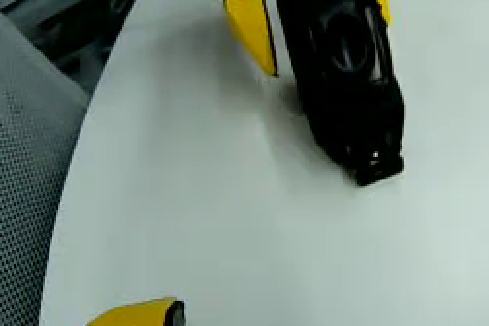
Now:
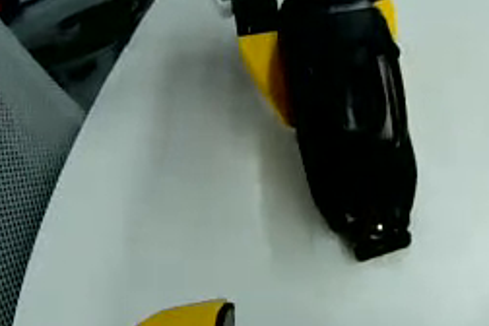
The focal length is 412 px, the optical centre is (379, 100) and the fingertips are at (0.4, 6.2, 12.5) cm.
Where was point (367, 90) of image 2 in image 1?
[358, 39]
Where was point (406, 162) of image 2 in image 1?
[394, 97]
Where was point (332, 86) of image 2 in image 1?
[329, 32]
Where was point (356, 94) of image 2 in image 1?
[349, 41]
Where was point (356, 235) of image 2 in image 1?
[355, 163]
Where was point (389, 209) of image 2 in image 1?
[382, 137]
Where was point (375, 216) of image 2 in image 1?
[371, 146]
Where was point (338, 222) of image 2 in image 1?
[339, 154]
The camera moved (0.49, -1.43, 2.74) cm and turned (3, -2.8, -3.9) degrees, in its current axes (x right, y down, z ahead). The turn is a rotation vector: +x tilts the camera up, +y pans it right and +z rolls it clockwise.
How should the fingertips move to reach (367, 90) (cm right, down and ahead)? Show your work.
Same point in image 1: (358, 39)
Lens distortion: small
With the camera's turn undone = (358, 39) rotated by (-3, 2.8, 3.9) degrees = (382, 60)
Disparity in y = 60 − 90 = -30 px
Pixels from centre = 60 − 100 = -40 px
Depth = (focal length × move down − pixels from centre × move ahead) / disparity = (412 × (-1.43) − (-40) × 2.74) / (-30) = (-589.16 − (-109.6)) / (-30) = -479.56 / (-30) = 16.0 cm
Right of the camera = (x − centre x) × depth / focal length = (367 − 379) × 16.0 / 412 = -0.5 cm
Down from the camera = (y − centre y) × depth / focal length = (90 − 100) × 16.0 / 412 = -0.4 cm
From the fingertips = (right, down, depth) − fingertips = (-0.5, -0.4, 16.0) − (0.4, 6.2, 12.5) = (-0.9, -6.6, 3.5) cm
Between the fingers? no
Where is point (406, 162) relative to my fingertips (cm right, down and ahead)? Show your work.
Same point in image 1: (394, 97)
Lens distortion: small
With the camera's turn undone = (394, 97) rotated by (-3, 2.8, 3.9) degrees = (414, 120)
Disparity in y = 120 − 162 = -42 px
Pixels from centre = 120 − 100 = 20 px
Depth = (focal length × move down − pixels from centre × move ahead) / disparity = (412 × (-1.43) − 20 × 2.74) / (-42) = (-589.16 − 54.8) / (-42) = -643.96 / (-42) = 15.3 cm
Right of the camera = (x − centre x) × depth / focal length = (406 − 379) × 15.3 / 412 = 1.0 cm
Down from the camera = (y − centre y) × depth / focal length = (162 − 100) × 15.3 / 412 = 2.3 cm
From the fingertips = (right, down, depth) − fingertips = (1.0, 2.3, 15.3) − (0.4, 6.2, 12.5) = (0.6, -3.9, 2.8) cm
Between the fingers? no
